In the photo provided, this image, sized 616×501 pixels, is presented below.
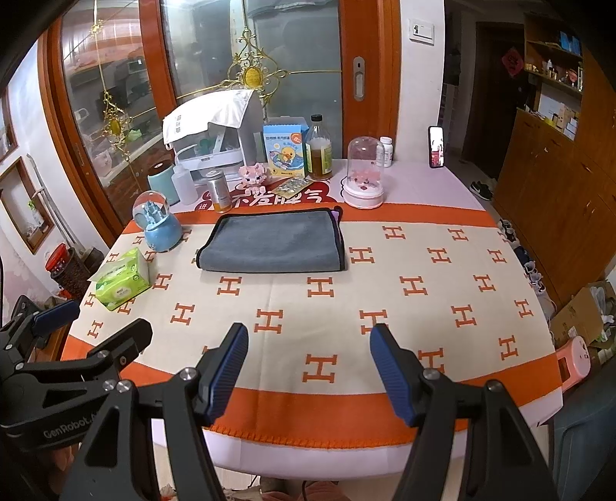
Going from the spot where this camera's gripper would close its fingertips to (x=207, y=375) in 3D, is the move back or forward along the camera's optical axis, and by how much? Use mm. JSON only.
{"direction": "back", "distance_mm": 47}

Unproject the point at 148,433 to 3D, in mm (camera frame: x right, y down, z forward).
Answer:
(-67, 70, 61)

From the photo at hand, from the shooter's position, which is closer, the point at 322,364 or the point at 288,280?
the point at 322,364

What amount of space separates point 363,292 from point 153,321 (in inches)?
16.13

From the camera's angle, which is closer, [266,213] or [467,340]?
[467,340]

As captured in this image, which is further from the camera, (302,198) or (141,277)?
(302,198)

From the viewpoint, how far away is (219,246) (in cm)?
48.3

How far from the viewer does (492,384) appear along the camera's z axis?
0.066 m

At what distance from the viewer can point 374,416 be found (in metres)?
0.267

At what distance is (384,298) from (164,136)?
0.767 m

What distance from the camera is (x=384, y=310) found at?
380 mm

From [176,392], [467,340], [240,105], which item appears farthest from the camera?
[240,105]

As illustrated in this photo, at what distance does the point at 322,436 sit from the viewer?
0.835 ft

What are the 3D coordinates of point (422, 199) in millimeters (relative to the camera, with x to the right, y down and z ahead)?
(321, -185, 595)

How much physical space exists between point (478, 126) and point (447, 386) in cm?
349.4

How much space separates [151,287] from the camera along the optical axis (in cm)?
44.1

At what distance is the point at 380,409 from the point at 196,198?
2.407ft

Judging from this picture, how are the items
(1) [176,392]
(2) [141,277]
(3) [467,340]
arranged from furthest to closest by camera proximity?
(2) [141,277] > (3) [467,340] > (1) [176,392]

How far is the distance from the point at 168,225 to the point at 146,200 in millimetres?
86

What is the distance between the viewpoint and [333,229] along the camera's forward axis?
0.502 metres

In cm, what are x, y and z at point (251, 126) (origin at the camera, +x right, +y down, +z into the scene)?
(-18.6, -44.9, 65.5)

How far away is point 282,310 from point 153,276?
1.081 feet

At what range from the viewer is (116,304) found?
15.70 inches

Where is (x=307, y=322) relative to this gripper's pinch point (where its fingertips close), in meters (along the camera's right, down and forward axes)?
(-0.003, 0.057, 0.247)

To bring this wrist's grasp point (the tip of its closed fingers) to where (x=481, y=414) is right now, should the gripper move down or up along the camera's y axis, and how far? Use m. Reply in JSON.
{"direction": "down", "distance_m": 0.022}

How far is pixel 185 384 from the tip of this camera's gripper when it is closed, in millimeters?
74

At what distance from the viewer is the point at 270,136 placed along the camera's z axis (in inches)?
24.25
